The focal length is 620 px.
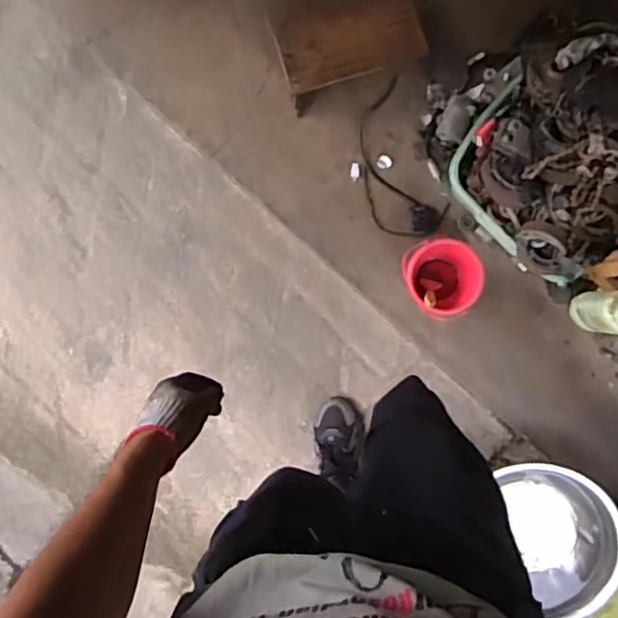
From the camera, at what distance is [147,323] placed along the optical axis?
1.565m

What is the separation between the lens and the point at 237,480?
5.191 ft

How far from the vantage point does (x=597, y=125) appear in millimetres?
1100

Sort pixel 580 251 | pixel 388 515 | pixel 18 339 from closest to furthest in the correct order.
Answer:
pixel 388 515 → pixel 580 251 → pixel 18 339

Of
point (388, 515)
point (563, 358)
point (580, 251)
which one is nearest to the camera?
point (388, 515)

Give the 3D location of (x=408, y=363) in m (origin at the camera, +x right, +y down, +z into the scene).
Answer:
(0.234, 0.127, 1.459)

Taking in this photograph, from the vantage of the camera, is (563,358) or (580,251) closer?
(580,251)

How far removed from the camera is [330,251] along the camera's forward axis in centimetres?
146.1

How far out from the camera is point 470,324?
141.7 centimetres

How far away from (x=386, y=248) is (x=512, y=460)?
22.77 inches

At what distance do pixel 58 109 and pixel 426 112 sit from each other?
906mm

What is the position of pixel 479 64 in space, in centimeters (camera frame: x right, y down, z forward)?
(39.2, -56.3, 144.2)

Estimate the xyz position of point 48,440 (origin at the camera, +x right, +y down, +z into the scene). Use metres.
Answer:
(-0.740, 0.375, 1.740)

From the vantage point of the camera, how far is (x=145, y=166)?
151.9 cm

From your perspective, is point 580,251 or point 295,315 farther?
point 295,315

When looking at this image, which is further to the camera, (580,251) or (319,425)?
(319,425)

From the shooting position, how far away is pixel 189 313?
1.552m

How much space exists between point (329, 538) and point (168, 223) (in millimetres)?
1040

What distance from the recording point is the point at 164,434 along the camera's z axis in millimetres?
640

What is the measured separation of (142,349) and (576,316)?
104.5 cm

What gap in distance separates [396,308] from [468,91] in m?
0.525

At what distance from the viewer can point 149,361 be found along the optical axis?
1.588 metres

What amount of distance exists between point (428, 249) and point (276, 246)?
14.33 inches
